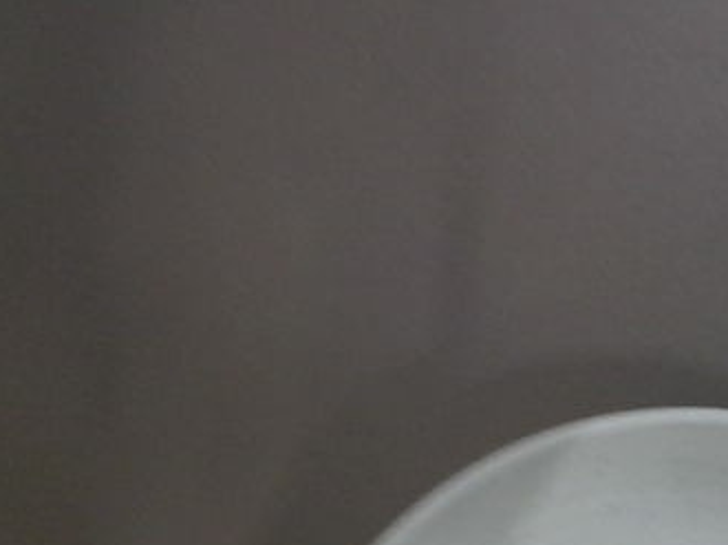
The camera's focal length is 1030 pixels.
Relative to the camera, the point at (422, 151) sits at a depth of 25 cm.
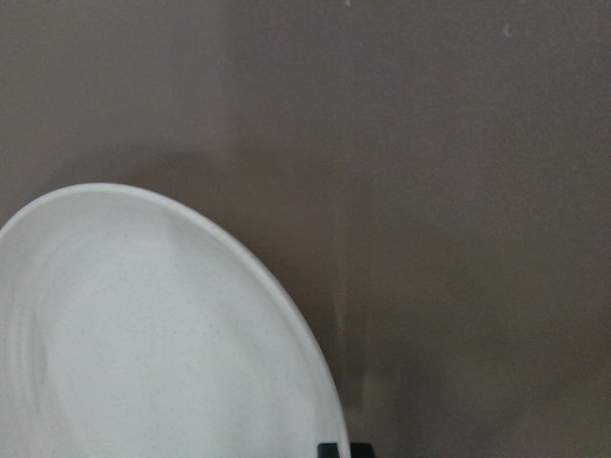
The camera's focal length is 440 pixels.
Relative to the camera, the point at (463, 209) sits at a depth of 15 cm.
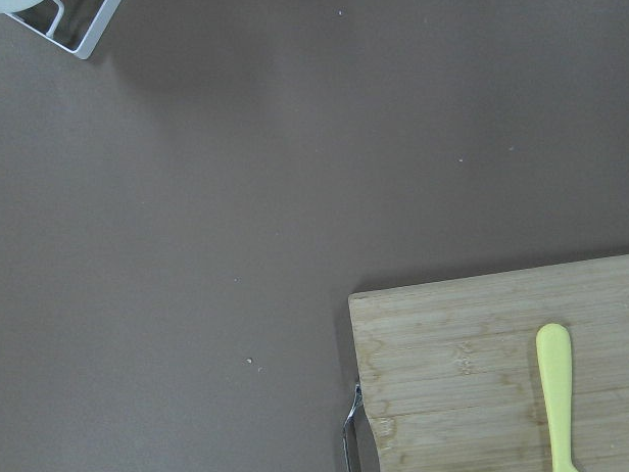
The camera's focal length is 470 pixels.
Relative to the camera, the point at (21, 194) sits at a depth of 35 cm.
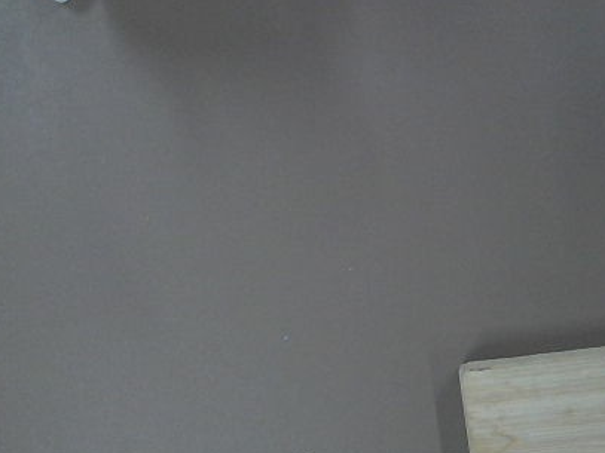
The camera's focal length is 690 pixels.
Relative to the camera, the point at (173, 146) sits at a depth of 34 cm.
